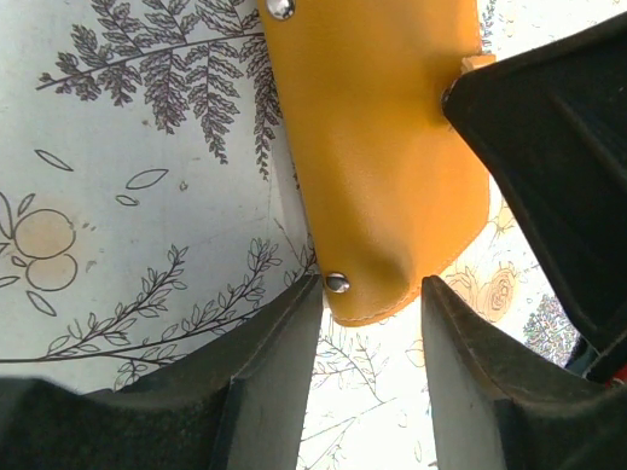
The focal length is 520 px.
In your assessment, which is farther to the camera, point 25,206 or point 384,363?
point 384,363

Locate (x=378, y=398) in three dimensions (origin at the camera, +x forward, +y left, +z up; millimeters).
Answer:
(187, -24, -59)

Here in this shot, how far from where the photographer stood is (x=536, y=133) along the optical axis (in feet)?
0.367

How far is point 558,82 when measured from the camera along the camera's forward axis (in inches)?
4.19

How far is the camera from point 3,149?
9.7 centimetres

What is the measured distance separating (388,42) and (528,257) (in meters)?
0.162

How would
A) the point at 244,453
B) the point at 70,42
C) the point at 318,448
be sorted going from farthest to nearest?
the point at 318,448 → the point at 70,42 → the point at 244,453

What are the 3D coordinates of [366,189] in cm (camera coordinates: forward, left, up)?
(13.7, -1.4, 1.2)

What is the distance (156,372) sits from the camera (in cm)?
8.4

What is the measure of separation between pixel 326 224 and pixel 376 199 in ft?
0.049

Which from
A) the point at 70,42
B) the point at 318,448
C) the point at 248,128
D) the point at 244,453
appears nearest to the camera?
the point at 244,453

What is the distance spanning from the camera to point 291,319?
0.362 feet

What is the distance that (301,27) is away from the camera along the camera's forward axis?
0.386 feet

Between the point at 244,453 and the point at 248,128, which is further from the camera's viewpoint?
the point at 248,128

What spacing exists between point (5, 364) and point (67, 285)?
0.017 m

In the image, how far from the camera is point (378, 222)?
142mm

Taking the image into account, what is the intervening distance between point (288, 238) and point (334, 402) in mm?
62

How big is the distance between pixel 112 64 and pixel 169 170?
0.079ft

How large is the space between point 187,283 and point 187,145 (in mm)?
32

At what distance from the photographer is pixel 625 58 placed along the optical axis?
91 millimetres

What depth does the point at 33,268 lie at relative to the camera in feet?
0.342

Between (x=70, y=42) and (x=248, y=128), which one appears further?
(x=248, y=128)

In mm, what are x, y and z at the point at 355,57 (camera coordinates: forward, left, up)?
(123, -10, 43)
